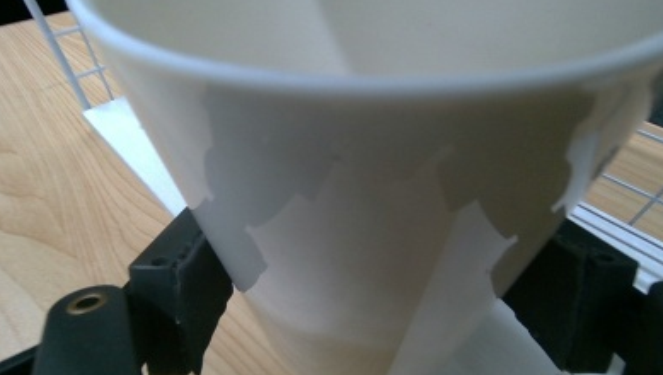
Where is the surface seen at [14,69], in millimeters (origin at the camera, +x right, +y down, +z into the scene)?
(-262, -98, 302)

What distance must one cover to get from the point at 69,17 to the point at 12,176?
0.250 meters

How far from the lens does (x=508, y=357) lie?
0.134 m

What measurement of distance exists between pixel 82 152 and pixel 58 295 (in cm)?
10.4

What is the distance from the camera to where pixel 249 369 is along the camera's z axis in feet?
0.477

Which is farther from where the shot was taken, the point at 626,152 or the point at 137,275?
the point at 626,152

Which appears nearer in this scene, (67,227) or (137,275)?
(137,275)

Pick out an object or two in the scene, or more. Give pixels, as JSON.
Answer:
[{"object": "white paper cup", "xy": [368, 230]}]

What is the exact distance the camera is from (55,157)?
8.98 inches

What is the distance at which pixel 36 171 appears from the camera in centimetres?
22.0

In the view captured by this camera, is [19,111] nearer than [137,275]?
No

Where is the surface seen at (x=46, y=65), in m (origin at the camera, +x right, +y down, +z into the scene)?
(-0.240, -0.103, 0.308)

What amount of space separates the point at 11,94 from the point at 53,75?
3.4cm

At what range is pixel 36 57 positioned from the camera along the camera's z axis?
318mm

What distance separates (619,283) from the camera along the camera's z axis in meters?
0.065

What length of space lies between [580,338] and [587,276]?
1.2cm

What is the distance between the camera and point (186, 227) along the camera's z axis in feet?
0.256

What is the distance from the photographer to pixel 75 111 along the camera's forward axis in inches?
10.34
